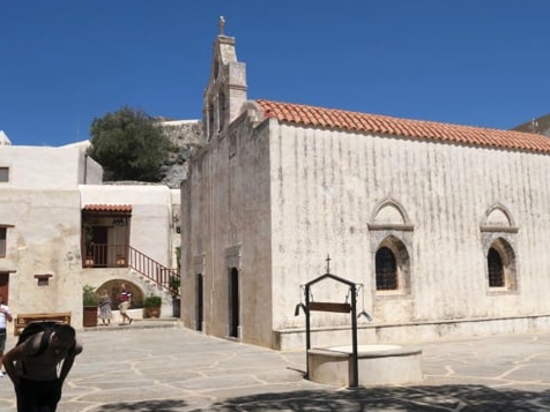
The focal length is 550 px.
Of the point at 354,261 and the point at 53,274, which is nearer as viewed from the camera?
the point at 354,261

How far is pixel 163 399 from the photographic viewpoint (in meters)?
7.57

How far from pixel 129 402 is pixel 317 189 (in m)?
8.10

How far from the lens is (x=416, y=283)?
15213 mm

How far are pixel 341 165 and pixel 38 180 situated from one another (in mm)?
21859

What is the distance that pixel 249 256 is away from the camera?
14964 mm

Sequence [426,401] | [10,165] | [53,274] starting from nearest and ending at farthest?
[426,401] < [53,274] < [10,165]

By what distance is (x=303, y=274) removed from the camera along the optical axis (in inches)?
542

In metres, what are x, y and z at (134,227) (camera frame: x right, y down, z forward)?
(-7.07, 1.13, 28.29)

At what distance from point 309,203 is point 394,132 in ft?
11.9

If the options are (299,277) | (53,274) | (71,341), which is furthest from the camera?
(53,274)

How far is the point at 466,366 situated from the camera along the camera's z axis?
9.67 metres

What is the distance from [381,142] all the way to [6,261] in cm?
1520

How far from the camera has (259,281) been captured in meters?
14.2

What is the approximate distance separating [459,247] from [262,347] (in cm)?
666

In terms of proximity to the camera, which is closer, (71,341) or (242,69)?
(71,341)

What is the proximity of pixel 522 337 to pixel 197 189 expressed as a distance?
1201 centimetres

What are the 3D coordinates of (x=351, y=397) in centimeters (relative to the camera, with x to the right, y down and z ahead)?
(102, 255, 719)

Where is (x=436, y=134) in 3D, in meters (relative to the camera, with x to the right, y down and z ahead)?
(4.88, -2.16, 16.47)

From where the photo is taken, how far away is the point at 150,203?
94.6 feet

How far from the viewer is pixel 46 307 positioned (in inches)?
855

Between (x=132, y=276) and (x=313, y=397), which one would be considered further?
(x=132, y=276)

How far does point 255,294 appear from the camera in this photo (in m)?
14.4
